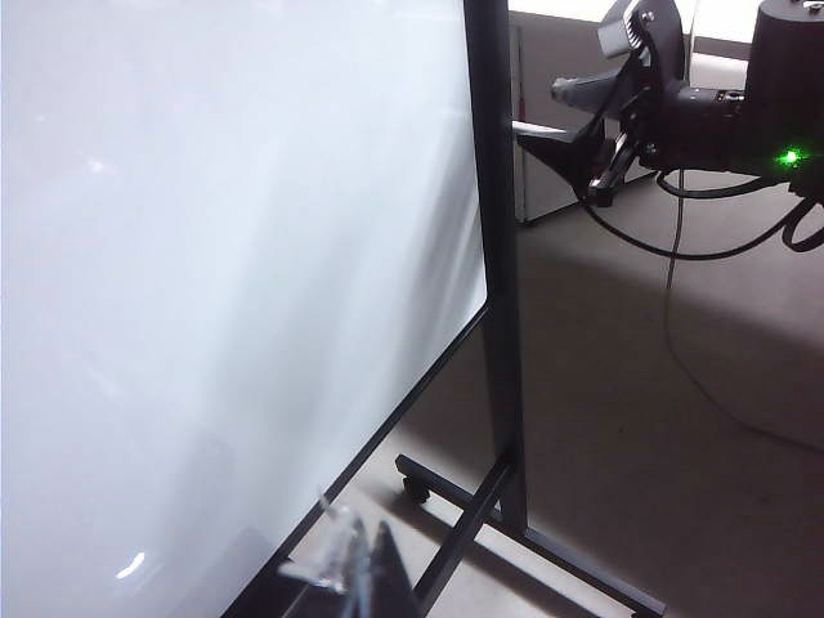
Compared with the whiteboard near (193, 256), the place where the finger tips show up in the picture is lower.
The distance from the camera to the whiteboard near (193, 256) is 30 cm.
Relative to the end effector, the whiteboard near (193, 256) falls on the left.
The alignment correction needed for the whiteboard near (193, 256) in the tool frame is 11 cm left and 4 cm down.
